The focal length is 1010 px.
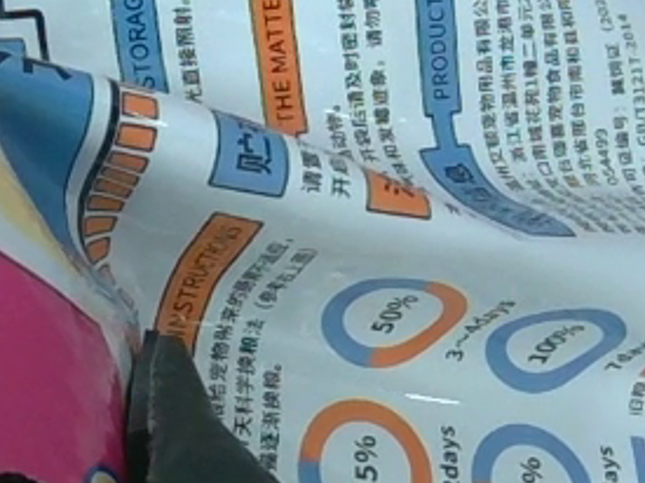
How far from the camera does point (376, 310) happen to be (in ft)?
0.547

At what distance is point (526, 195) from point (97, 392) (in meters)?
0.104

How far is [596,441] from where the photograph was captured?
0.574ft

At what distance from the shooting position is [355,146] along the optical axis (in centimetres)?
17.7

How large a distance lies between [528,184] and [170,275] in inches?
2.78

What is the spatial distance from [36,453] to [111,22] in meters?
0.086

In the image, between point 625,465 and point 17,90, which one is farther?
point 625,465

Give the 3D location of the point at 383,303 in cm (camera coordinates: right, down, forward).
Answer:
(0.9, 1.0, 16.7)

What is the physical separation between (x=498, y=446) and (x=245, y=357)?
0.044 meters

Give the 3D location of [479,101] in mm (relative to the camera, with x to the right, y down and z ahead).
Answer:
(27, -25, 187)

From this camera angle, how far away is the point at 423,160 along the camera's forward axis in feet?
0.595

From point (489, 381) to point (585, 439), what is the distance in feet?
0.061

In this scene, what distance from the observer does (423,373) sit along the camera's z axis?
0.169m

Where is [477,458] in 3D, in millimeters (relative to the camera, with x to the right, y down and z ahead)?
(24, 35, 169)

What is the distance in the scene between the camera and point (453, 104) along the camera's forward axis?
7.27 inches

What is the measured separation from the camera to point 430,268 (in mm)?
170

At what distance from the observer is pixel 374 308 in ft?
0.547

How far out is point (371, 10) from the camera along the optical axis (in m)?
0.179

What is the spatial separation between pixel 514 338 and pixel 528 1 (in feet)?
0.215
